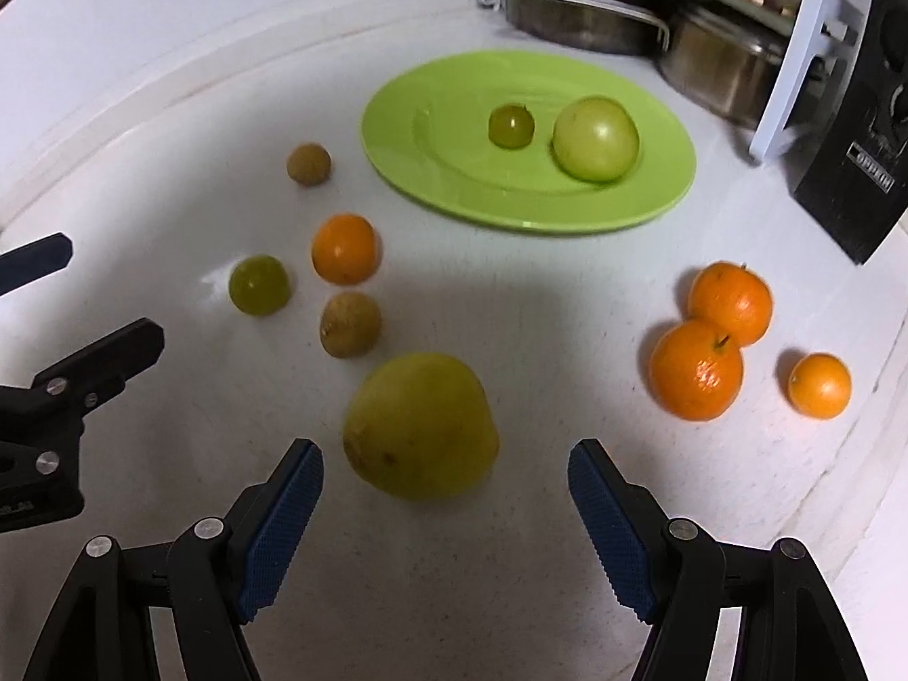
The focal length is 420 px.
Input: Could you estimate how far the large yellow-green fruit at (x=419, y=434) is from the camera? A rough figure will do.
Output: 115 mm
Input: How wide is the large yellow-green fruit at (x=419, y=434), for grasping purposes? A rough figure will do.
Output: 46 mm
Input: Please give distance of the large yellow-green fruit at (x=419, y=434) from the larger green fruit at (x=595, y=137). A rough figure will do.
Output: 175 mm
